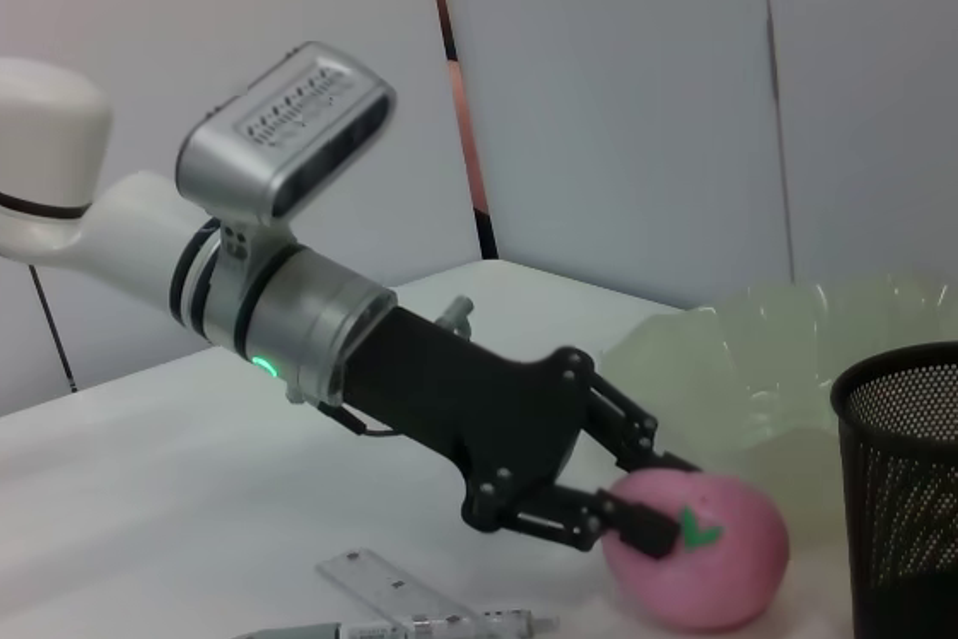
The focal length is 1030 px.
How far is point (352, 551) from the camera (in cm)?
53.4
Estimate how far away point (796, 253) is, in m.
0.667
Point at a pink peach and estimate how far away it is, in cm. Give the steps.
Location: (714, 559)
Edges: (673, 628), (713, 474)
Apparent span = sqrt((713 - 673)^2 + (628 - 474)^2) = 159 px
Actual span: about 6.4 cm
Depth = focal length * actual span / apparent span = 1030 * 6.4 / 159 = 41.5 cm
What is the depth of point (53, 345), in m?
0.901
